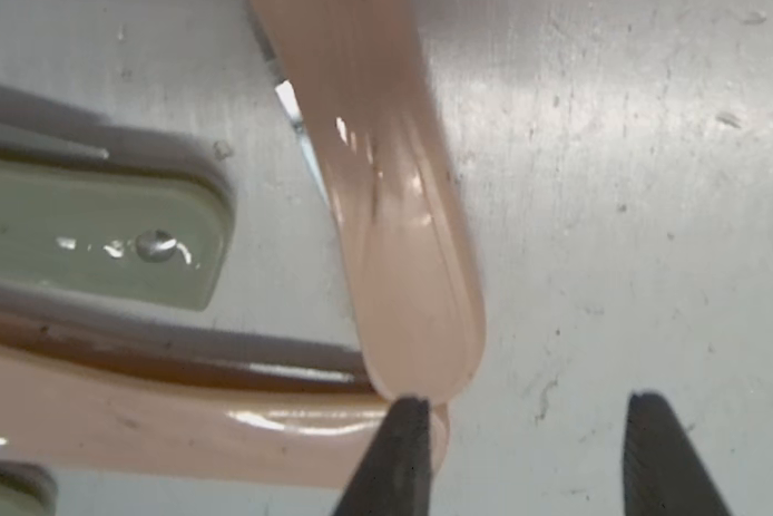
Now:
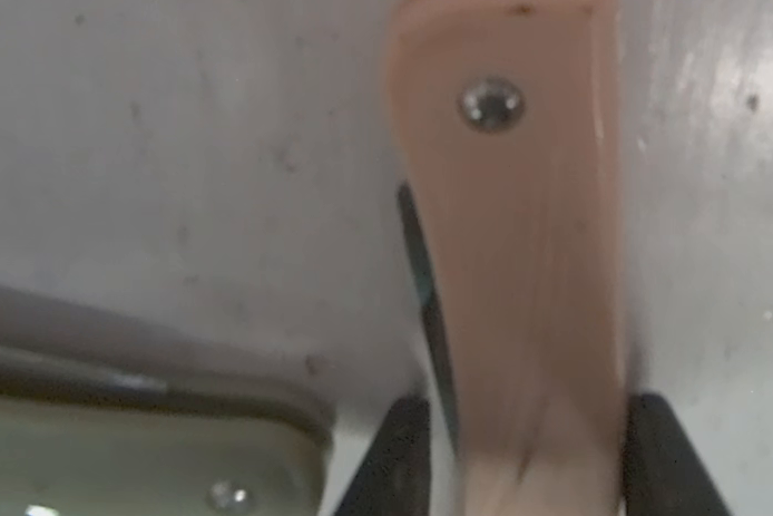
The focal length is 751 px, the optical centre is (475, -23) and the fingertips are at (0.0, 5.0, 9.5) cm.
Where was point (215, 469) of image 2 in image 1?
[147, 219]
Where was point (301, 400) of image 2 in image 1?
[210, 175]
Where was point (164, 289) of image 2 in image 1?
[105, 82]
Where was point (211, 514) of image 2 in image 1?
[142, 270]
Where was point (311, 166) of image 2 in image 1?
out of view
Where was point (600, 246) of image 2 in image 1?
[383, 16]
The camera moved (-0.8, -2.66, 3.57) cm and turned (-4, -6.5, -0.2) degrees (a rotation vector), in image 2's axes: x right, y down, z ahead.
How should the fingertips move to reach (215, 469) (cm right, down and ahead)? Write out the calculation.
Same point in image 1: (147, 219)
Lens distortion: small
Without the rotation = (147, 219) rotated by (4, 6.5, 0.2) degrees = (249, 153)
Parallax in y = 153 - 469 = -316 px
Pixels from centre = 153 - (-23) = 176 px
Depth = (focal length * move down - pixels from centre * move ahead) / parallax = (751 * (-2.66) - 176 * 3.57) / (-316) = (-1997.66 - 628.32) / (-316) = -2625.98 / (-316) = 8.3 cm
Right of the camera ~ -2.9 cm
Down from the camera ~ 5.1 cm
Offset = (right, down, depth) - fingertips = (-2.9, 5.1, 8.3) - (0.0, 5.0, 9.5) = (-2.9, 0.1, -1.2) cm
Would closing now pinch that exact spot? maybe
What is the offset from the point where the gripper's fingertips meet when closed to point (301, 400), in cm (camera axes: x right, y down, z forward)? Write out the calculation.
Same point in image 1: (210, 175)
Lens distortion: small
Without the rotation = (210, 175) rotated by (4, 6.5, 0.2) degrees = (305, 114)
Parallax in y = 114 - 400 = -286 px
Pixels from centre = 114 - (-23) = 137 px
Depth = (focal length * move down - pixels from centre * move ahead) / parallax = (751 * (-2.66) - 137 * 3.57) / (-286) = (-1997.66 - 489.09) / (-286) = -2486.75 / (-286) = 8.7 cm
Right of the camera ~ -2.0 cm
Down from the camera ~ 4.6 cm
Offset = (right, down, depth) - fingertips = (-2.0, 4.6, 8.7) - (0.0, 5.0, 9.5) = (-2.0, -0.4, -0.8) cm
Would closing now pinch that exact spot? maybe
